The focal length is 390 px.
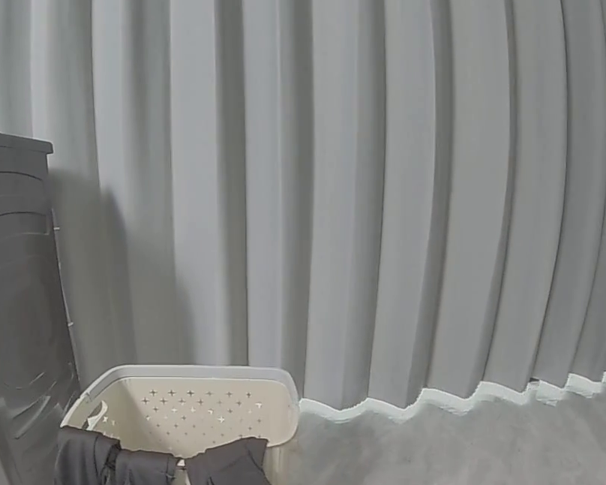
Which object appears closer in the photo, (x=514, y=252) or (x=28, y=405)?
(x=28, y=405)

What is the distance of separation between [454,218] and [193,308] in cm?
83.8

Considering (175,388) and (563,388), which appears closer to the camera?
(175,388)

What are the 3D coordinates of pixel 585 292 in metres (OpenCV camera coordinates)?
(1.016, 0.135, 1.248)

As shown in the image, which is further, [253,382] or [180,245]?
[180,245]

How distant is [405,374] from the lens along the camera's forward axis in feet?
3.861

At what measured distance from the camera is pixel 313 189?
1.133 m

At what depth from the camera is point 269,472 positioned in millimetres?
492

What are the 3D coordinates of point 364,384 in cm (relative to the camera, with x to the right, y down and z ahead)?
(20.8, 45.0, 120.8)

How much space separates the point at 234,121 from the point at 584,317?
1363 millimetres

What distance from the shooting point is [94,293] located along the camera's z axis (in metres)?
1.036

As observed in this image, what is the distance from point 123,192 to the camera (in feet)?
3.264

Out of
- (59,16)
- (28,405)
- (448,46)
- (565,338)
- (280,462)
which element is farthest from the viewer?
(565,338)

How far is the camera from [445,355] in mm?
1242

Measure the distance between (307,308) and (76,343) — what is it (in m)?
0.697

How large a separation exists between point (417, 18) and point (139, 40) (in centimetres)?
75.8

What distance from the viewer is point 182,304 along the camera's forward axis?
1.117 m

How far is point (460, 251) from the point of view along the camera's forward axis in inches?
47.26

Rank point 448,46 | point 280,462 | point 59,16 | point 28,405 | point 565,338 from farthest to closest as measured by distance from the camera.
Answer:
point 565,338 > point 448,46 > point 59,16 > point 28,405 > point 280,462

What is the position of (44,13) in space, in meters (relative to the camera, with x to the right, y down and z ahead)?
(-0.673, -0.667, 0.884)

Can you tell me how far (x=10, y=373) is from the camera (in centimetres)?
59.8

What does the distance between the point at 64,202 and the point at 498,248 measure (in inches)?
49.94

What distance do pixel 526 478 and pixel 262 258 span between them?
0.947 metres
